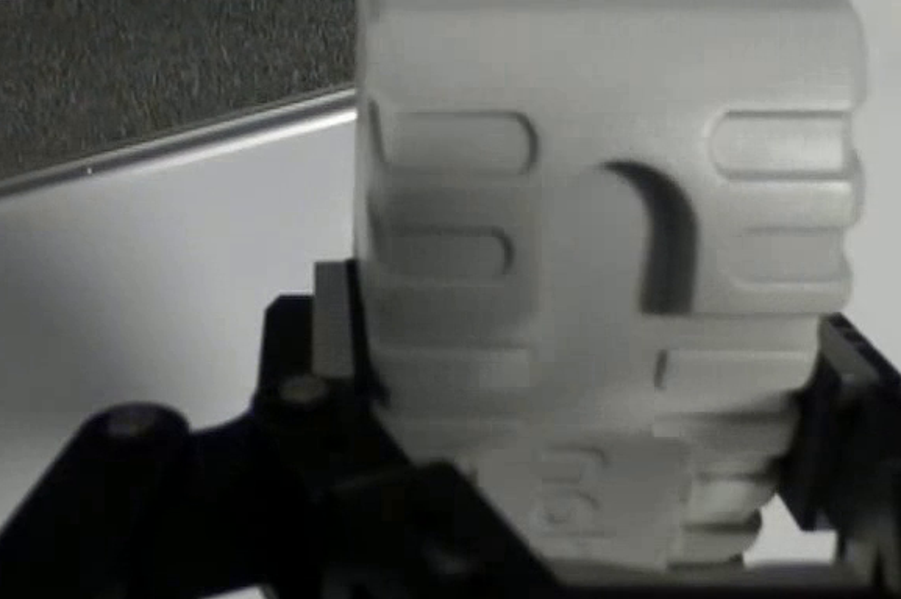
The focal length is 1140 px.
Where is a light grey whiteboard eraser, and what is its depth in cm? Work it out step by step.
Location: (605, 50)
Endpoints: (355, 234), (845, 242)
Size in the image = √((845 - 355)² + (242 - 234)²) = 490 px
Actual size ≈ 5.6 cm
Depth = focal length × actual size / size in the image = 1140 × 5.6 / 490 = 13.0 cm
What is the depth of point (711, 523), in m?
0.15
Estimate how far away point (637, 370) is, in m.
0.14
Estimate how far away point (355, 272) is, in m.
0.15
